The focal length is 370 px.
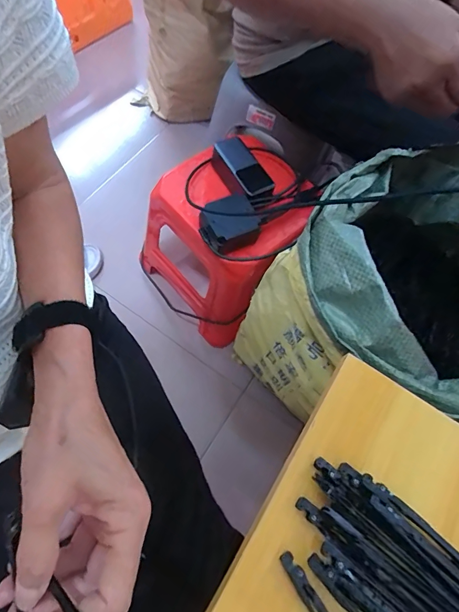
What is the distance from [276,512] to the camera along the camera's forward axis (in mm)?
267

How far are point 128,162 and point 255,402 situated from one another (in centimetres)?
78.7

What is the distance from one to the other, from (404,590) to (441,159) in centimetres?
51.1

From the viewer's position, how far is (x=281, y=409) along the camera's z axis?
0.783 metres

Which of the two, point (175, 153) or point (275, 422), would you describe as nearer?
point (275, 422)

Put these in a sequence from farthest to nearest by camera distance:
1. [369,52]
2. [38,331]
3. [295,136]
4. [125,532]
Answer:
[295,136] → [369,52] → [38,331] → [125,532]

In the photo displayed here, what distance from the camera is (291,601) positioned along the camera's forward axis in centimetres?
24.7

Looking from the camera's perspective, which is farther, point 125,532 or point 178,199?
point 178,199

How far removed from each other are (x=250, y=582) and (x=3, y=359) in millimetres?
236

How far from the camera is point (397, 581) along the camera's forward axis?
251mm

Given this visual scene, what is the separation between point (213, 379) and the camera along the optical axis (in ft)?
2.719

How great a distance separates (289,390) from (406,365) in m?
0.268

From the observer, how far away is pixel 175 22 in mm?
773

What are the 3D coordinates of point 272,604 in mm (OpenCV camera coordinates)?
(24, 180, 245)

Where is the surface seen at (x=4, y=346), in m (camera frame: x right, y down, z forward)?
(-0.182, 0.032, 0.287)

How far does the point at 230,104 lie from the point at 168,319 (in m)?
0.489

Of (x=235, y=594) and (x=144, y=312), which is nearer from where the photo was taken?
(x=235, y=594)

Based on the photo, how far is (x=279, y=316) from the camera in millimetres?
611

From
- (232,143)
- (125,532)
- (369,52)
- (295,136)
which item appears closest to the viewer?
(125,532)

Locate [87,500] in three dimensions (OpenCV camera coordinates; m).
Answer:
(-0.075, 0.101, 0.196)

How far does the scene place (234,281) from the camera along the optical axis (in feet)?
2.072

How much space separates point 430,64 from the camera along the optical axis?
0.370 metres

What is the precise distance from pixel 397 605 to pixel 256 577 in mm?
83
